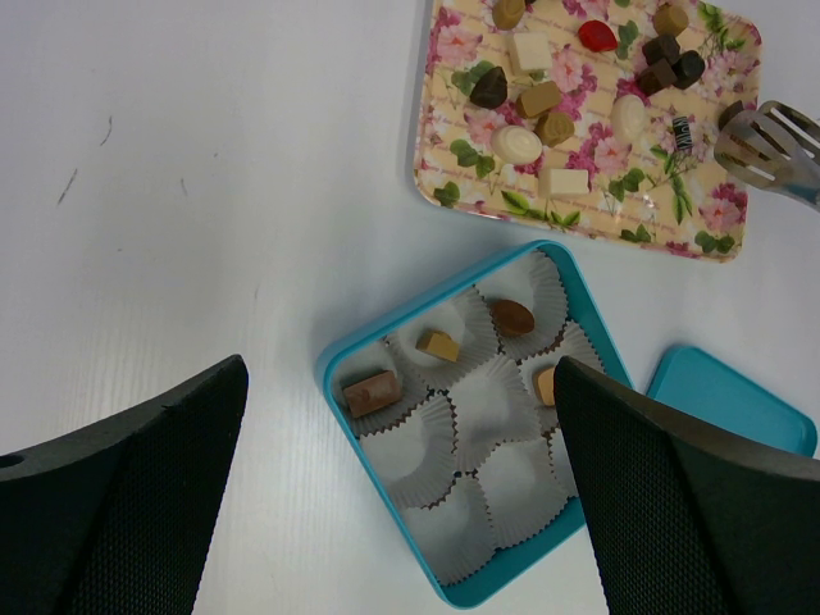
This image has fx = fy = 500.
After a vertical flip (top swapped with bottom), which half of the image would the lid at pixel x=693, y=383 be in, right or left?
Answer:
right
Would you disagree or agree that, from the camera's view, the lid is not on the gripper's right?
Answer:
disagree
